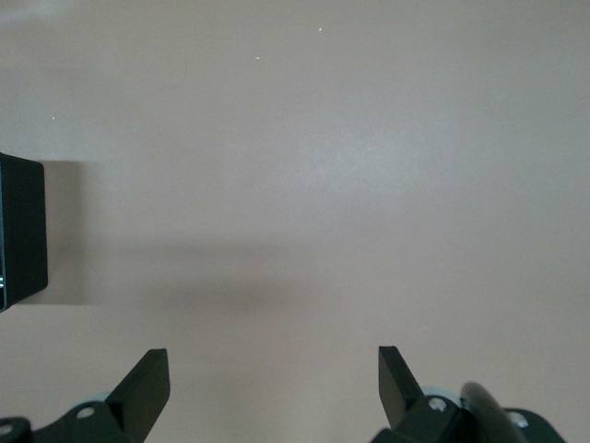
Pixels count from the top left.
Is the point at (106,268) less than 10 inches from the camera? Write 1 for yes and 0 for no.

0

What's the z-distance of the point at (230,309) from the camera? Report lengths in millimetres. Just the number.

624

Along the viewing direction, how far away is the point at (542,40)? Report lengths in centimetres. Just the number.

57.8

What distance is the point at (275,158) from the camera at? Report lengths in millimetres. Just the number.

602

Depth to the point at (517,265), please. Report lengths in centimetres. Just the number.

60.9

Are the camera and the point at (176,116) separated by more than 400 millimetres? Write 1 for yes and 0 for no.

1

